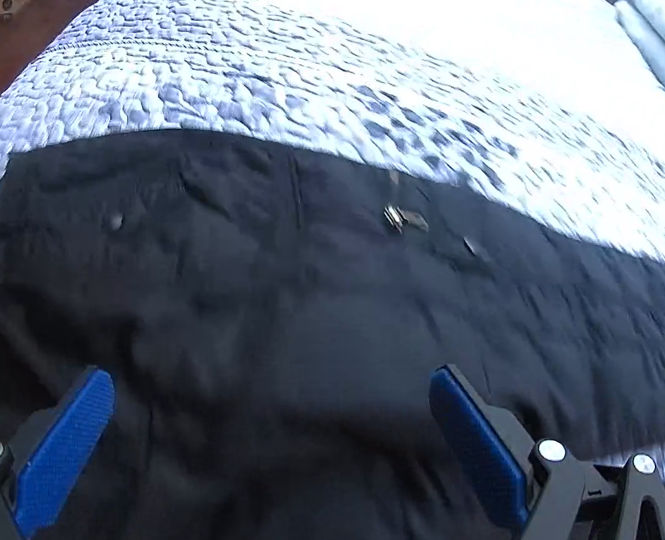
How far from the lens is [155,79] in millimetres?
356

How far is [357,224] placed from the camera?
304 millimetres

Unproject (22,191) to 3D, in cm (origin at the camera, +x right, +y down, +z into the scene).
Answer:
(-25.6, -6.7, 24.3)

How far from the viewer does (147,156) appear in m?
0.28

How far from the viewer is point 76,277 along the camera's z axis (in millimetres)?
215

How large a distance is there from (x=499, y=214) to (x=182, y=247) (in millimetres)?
292

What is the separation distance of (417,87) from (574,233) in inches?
9.93

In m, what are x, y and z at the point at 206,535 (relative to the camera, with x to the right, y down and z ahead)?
(-0.061, 0.145, 0.166)

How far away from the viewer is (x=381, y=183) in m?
0.34

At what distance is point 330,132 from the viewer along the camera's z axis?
0.36 m

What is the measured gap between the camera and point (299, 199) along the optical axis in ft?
1.00

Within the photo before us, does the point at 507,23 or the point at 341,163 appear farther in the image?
the point at 507,23

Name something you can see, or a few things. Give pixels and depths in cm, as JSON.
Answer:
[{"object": "pants", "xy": [269, 354], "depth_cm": 22.3}]

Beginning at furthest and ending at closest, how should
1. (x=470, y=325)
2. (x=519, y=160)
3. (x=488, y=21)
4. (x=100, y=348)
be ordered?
(x=488, y=21) > (x=519, y=160) > (x=470, y=325) > (x=100, y=348)

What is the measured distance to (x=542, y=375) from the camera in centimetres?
27.3

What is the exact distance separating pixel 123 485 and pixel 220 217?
19.6 cm

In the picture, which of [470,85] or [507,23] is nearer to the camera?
[470,85]

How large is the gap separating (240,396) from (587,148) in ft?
1.86
